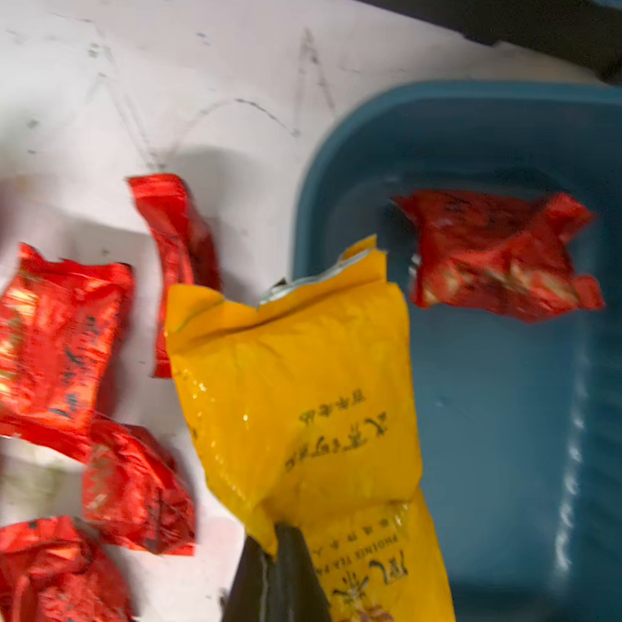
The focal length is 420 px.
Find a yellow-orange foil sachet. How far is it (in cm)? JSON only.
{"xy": [298, 400], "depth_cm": 8.5}
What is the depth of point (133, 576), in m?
0.23
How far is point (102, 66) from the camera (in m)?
0.22
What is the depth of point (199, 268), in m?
0.19
